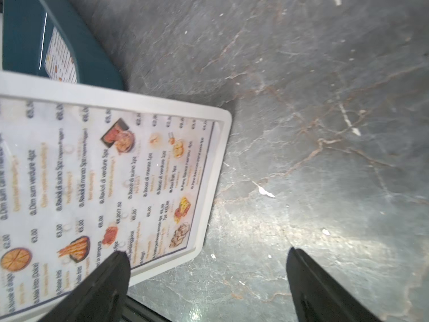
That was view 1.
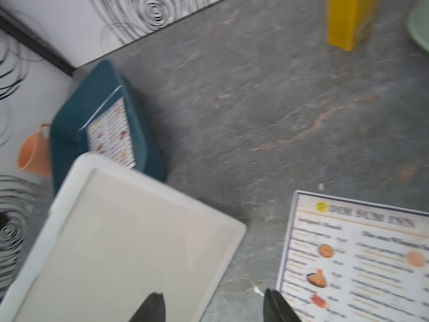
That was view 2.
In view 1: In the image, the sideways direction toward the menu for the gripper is left.
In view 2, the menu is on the right.
